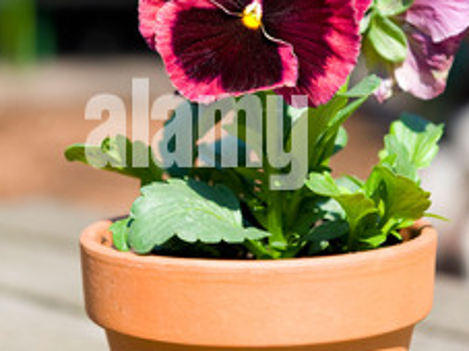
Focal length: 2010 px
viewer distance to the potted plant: 61.4 cm.
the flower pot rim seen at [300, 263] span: 10.8 cm.
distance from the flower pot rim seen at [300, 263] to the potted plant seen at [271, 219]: 3.5 cm.
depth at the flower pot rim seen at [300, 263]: 58.2 cm.
